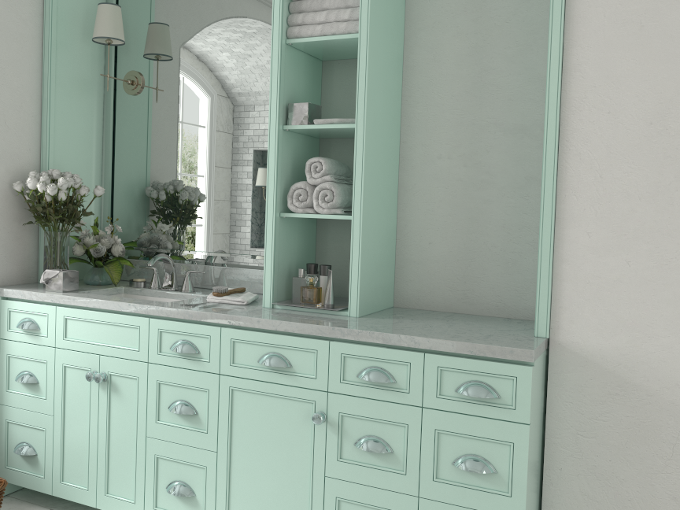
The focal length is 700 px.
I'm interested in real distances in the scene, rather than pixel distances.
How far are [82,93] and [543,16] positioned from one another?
8.63 feet

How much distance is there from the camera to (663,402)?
2.63 metres

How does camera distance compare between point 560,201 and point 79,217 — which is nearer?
point 560,201

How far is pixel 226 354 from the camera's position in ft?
10.1

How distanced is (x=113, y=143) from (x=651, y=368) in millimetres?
3211

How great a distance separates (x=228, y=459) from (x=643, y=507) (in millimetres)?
1691

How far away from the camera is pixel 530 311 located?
127 inches

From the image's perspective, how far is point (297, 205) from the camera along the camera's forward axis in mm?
3261

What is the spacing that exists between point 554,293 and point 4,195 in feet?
9.37

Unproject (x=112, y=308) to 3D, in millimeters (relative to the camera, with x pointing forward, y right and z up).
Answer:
(3346, -1092, -255)

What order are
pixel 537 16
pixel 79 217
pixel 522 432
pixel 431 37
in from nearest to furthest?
1. pixel 522 432
2. pixel 537 16
3. pixel 431 37
4. pixel 79 217

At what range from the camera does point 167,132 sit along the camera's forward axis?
407 cm

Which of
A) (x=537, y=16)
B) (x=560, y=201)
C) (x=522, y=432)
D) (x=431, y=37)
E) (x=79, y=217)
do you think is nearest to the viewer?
(x=522, y=432)

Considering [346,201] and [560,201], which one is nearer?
[560,201]

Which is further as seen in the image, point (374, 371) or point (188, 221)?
point (188, 221)

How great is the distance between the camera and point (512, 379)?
257 cm

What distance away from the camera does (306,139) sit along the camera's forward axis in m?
3.52

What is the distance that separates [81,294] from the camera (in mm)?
3529

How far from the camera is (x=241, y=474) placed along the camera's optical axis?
3084 millimetres

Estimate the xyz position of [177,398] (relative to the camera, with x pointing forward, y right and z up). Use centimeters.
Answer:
(322, -75, -66)

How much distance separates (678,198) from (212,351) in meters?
2.00

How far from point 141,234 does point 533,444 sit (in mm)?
2596

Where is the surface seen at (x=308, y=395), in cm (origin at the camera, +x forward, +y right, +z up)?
(292, -13, -58)
